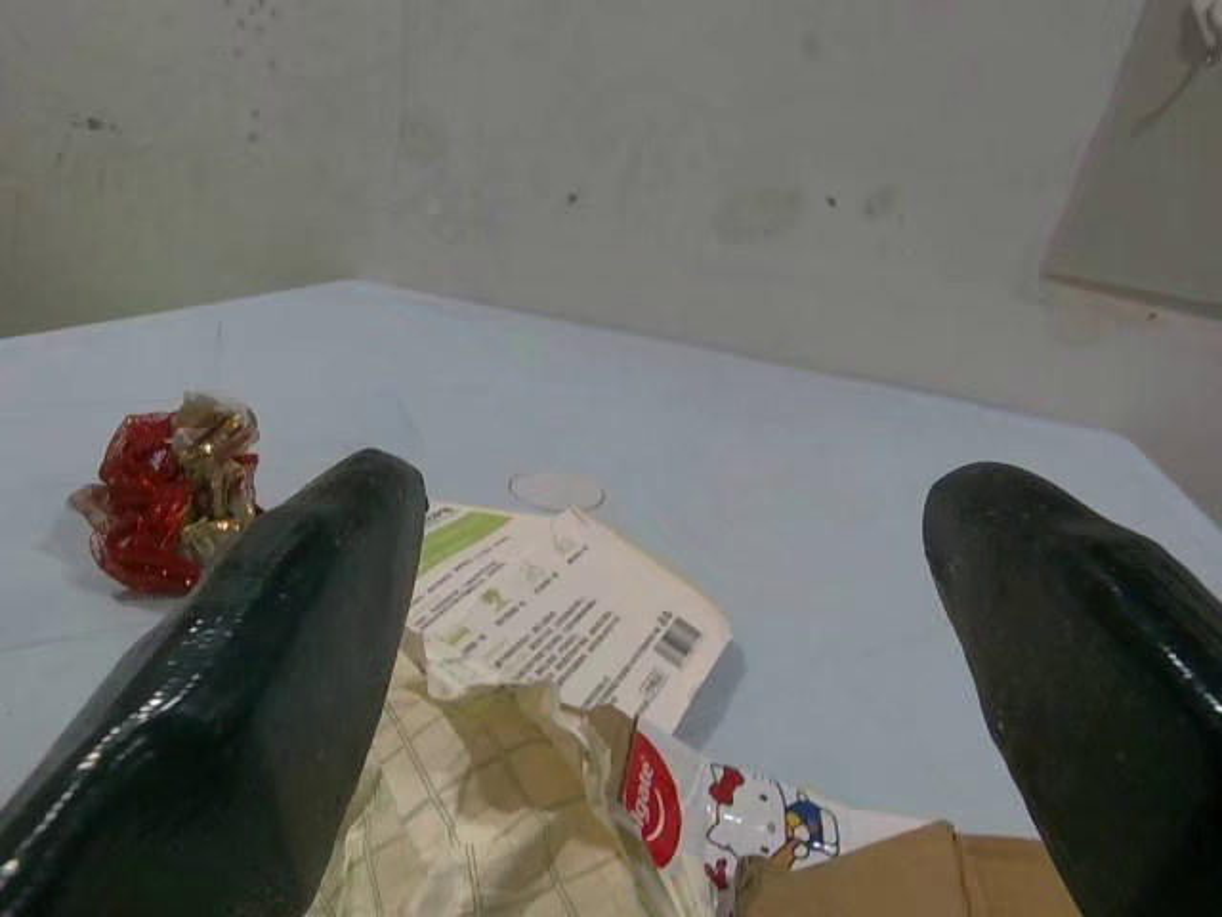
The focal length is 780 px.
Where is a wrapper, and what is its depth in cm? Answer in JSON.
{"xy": [172, 501], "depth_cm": 26.5}
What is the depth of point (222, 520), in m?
0.282
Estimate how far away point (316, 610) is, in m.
0.066
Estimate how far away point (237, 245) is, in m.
0.882
